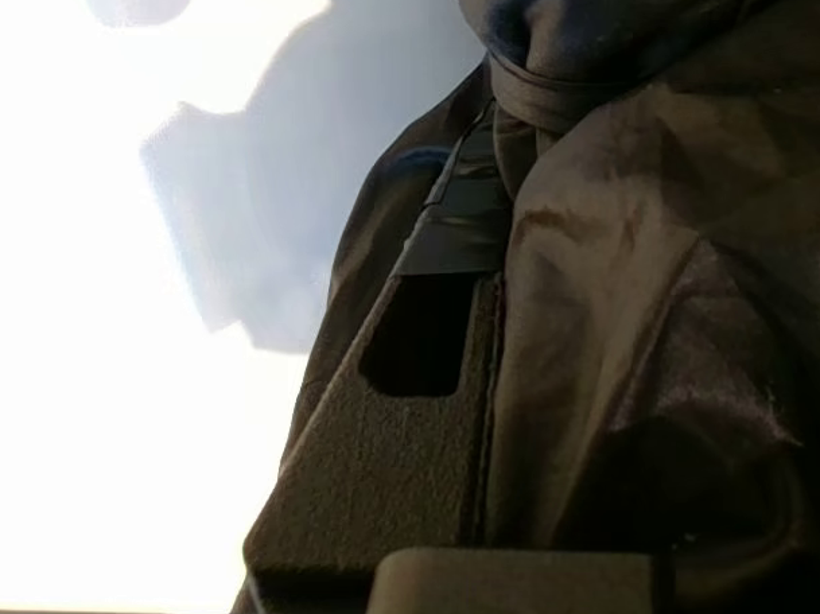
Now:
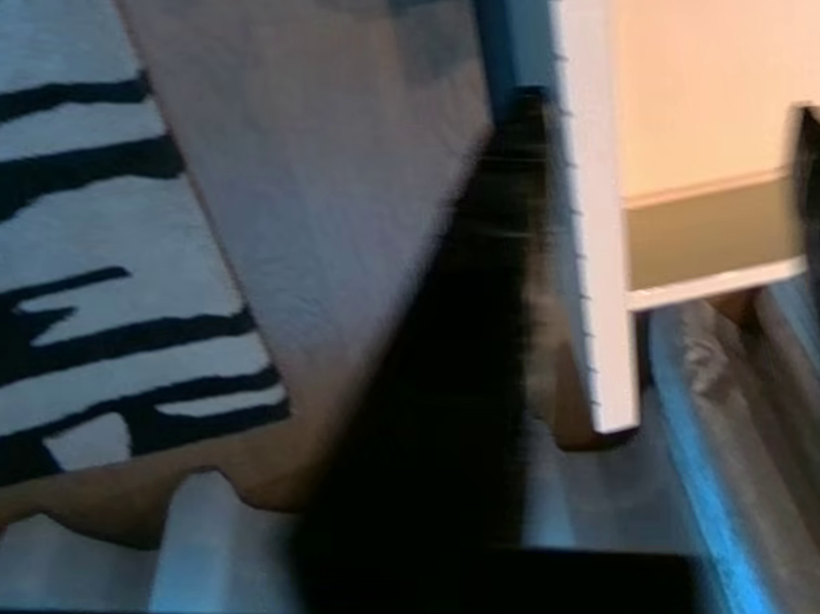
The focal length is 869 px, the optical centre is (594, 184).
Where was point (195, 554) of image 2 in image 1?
out of view
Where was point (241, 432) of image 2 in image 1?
out of view
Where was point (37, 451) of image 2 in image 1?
out of view
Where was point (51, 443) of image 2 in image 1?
out of view
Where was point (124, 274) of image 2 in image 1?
out of view
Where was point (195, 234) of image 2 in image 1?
out of view
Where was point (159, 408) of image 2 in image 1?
out of view
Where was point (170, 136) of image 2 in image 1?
out of view
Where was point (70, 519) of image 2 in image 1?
out of view
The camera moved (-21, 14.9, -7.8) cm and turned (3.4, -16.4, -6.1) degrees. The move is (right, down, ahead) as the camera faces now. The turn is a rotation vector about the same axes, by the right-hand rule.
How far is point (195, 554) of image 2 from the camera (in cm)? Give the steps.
Same point in image 1: out of view, so can't triangulate
Depth by eye ≈ 85.0 cm
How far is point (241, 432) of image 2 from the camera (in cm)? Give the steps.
Same point in image 1: out of view, so can't triangulate
Depth by eye ≈ 87.9 cm
